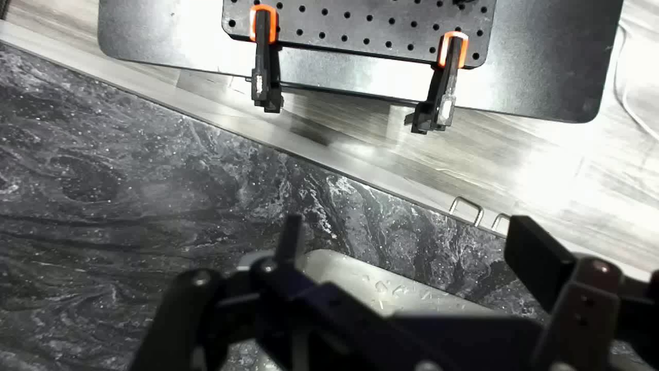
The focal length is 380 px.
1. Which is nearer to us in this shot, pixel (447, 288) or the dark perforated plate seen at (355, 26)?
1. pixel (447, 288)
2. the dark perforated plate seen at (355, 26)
2
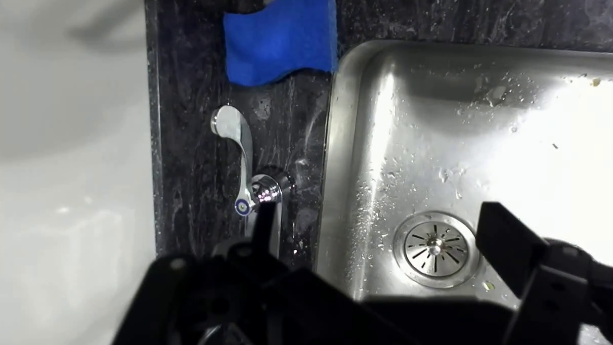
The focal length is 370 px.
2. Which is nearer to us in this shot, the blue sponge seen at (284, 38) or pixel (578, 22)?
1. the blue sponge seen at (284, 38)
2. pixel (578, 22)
2
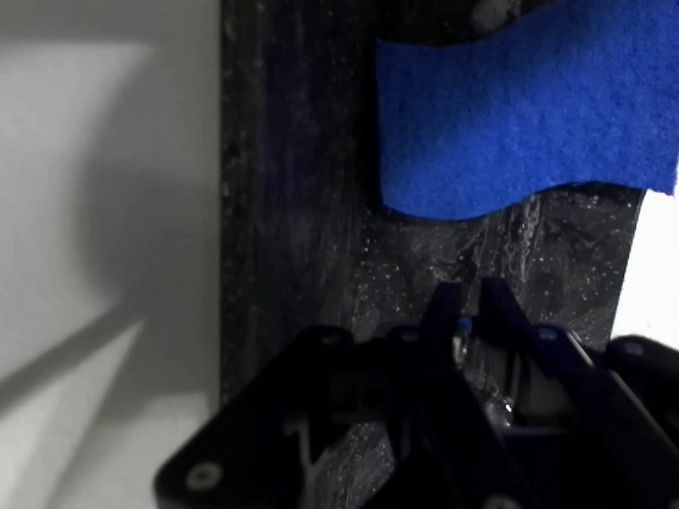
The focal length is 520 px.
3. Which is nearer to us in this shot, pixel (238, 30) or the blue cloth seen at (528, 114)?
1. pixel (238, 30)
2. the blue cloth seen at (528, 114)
1
